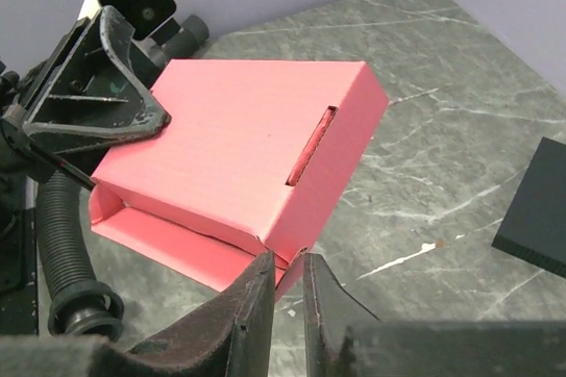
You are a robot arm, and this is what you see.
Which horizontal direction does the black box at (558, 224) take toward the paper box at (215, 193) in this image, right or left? Left.
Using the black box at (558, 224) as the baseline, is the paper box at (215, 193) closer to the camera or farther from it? Closer.
